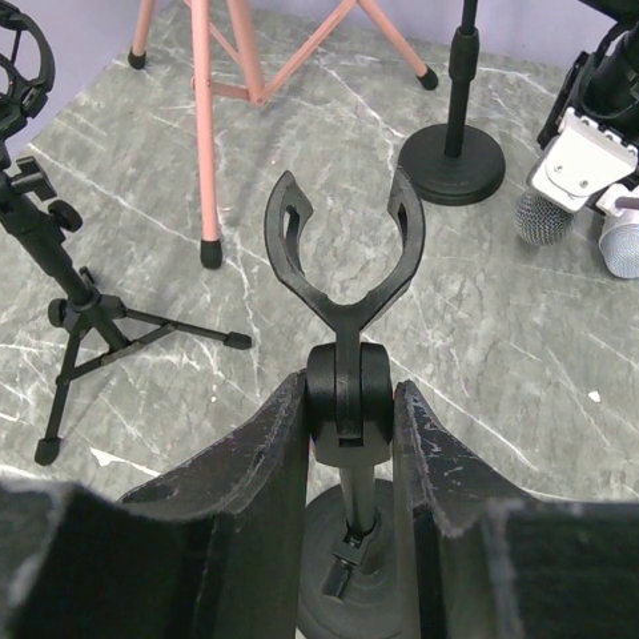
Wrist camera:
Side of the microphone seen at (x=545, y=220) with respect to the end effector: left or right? right
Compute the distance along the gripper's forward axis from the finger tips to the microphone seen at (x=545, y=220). 29.6 cm
